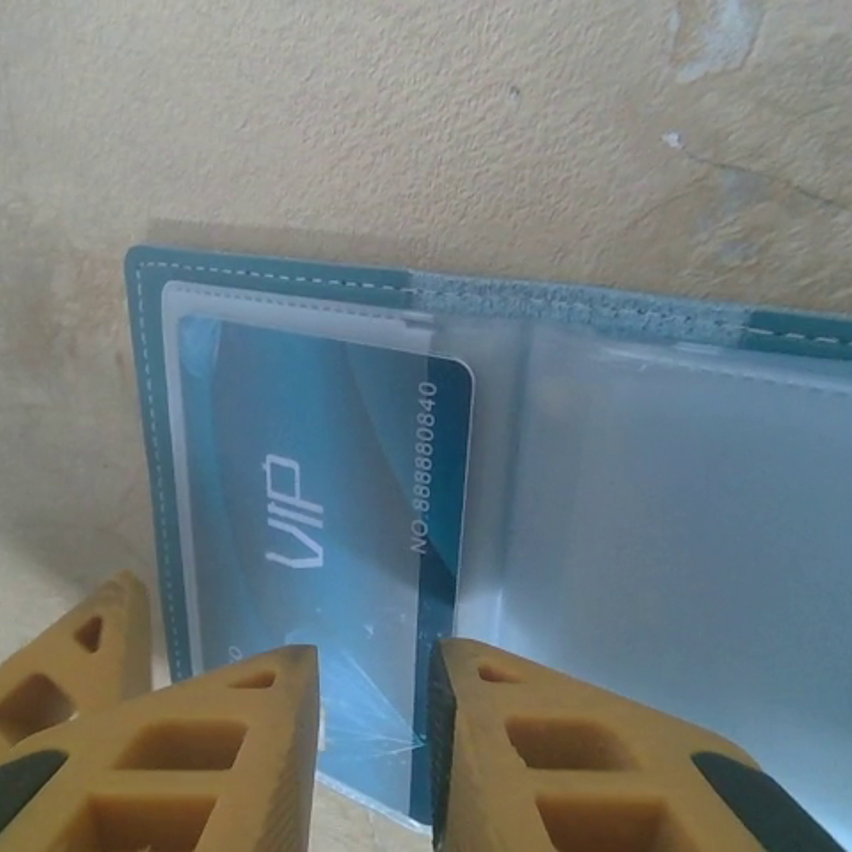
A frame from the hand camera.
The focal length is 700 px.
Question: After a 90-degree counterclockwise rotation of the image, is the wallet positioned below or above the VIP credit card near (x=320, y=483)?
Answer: above

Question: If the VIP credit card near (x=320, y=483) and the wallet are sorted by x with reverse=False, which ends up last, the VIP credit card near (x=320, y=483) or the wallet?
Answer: the wallet

